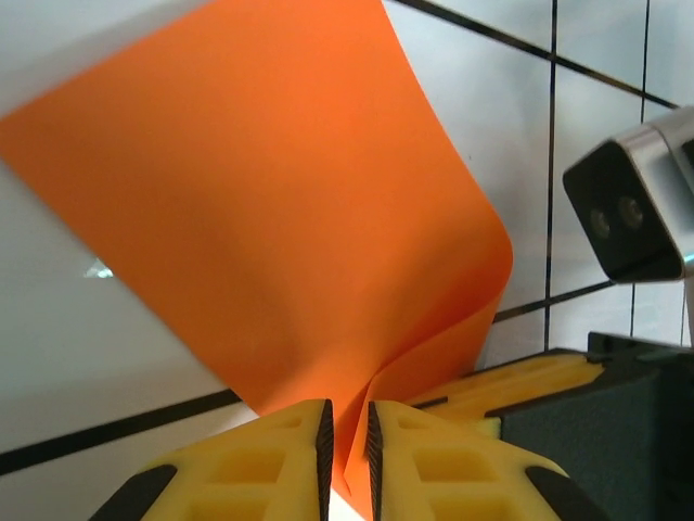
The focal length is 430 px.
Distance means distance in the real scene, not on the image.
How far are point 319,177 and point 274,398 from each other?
0.055 m

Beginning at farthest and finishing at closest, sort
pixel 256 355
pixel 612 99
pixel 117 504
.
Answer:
1. pixel 612 99
2. pixel 256 355
3. pixel 117 504

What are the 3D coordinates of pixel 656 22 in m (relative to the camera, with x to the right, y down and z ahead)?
(0.172, -0.133, 0.235)

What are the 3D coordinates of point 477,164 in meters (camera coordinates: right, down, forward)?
(0.045, -0.034, 0.146)

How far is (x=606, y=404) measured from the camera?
9.2cm

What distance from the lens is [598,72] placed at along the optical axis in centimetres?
19.7

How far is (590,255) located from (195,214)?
19.0 cm

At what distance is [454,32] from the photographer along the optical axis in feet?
0.440

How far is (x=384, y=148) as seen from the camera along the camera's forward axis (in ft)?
0.391

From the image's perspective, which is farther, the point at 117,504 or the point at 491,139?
the point at 491,139

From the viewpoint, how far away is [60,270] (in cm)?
7.5

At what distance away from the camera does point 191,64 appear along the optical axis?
0.086 m

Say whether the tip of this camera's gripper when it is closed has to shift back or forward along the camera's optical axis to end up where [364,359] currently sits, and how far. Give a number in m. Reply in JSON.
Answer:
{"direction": "forward", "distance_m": 0.027}

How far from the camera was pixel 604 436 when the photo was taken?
0.092 meters

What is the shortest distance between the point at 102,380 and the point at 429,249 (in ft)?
0.308

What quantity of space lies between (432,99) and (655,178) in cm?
6.3

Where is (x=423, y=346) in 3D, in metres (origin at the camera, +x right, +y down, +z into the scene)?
(0.024, 0.026, 0.134)

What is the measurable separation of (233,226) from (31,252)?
0.037m

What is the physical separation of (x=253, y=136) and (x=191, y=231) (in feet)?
0.083

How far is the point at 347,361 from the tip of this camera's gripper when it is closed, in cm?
2.5

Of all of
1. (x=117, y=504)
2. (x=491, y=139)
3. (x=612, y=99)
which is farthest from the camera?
(x=612, y=99)

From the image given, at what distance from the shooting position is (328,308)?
0.366 ft

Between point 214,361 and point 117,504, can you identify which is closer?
point 117,504

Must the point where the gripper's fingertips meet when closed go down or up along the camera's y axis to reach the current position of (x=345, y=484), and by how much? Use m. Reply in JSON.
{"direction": "down", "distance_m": 0.027}

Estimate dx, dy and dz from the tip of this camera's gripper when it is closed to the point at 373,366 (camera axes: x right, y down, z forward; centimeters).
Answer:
(0.7, -0.5, 2.9)

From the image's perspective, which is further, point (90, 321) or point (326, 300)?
point (326, 300)

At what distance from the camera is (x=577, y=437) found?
0.301 ft
